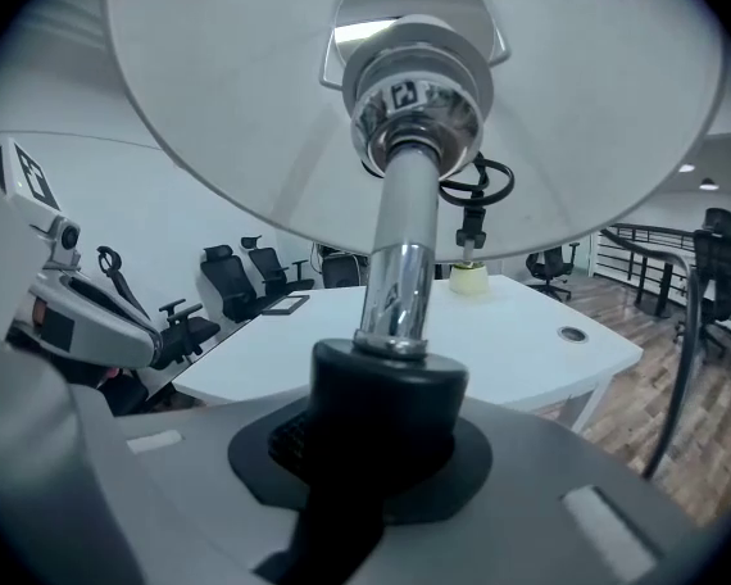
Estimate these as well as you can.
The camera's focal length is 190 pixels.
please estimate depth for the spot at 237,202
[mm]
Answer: About 116mm.
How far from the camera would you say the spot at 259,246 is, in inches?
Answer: 97.9in from the camera.
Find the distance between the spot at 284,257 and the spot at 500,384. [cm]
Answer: The distance is about 304.3cm.
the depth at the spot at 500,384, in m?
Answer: I'd say 0.212m.
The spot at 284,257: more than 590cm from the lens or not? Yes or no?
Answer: no
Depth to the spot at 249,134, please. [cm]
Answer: Maybe 10.1cm.
